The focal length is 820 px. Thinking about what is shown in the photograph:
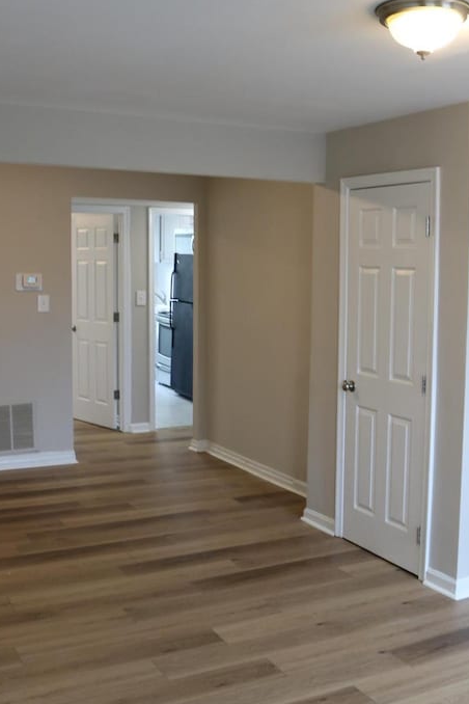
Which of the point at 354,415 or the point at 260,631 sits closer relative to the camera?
the point at 260,631

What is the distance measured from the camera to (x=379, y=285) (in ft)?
14.4

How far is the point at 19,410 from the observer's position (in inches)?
245

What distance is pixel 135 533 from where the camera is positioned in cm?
490

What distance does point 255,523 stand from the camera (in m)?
5.08

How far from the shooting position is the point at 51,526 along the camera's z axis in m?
4.99

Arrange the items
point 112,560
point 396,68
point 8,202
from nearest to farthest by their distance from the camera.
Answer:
point 396,68
point 112,560
point 8,202

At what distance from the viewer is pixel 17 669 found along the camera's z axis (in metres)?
3.27

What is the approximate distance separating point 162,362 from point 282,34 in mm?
8525

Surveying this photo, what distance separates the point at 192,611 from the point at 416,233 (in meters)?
2.12

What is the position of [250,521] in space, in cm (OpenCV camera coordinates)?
(10, 105, 512)

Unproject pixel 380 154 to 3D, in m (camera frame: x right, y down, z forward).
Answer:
(0.77, -1.05, 4.37)

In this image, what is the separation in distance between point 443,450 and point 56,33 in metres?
2.56

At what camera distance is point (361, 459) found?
4.61 meters

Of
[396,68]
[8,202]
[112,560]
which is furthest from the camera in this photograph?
[8,202]

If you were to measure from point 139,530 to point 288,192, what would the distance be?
2469mm

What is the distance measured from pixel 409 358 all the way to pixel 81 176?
3.37 meters

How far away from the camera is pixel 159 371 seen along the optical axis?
1116 centimetres

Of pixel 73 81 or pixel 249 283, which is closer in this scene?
pixel 73 81

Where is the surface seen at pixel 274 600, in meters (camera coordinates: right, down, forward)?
(0.19, 1.19, 3.95)

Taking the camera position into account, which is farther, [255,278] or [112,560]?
[255,278]

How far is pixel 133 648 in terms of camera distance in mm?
3460

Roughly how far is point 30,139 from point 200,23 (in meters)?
1.67
